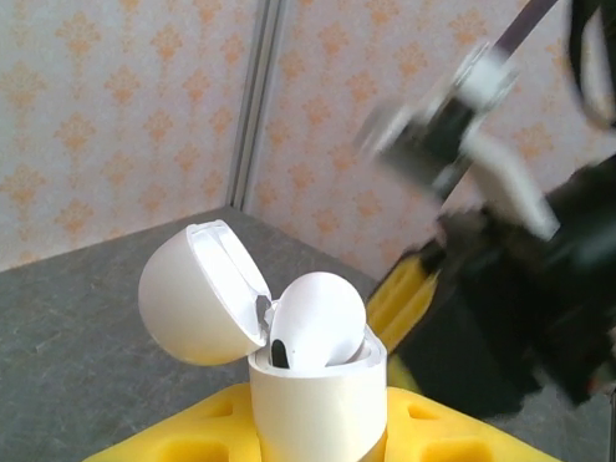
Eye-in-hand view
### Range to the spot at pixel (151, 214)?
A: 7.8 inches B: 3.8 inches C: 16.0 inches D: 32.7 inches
D: 32.7 inches

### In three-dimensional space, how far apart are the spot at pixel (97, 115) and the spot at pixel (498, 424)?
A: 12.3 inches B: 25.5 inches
B: 25.5 inches

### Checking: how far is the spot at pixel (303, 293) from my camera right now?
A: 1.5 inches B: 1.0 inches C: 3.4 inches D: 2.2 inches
C: 3.4 inches

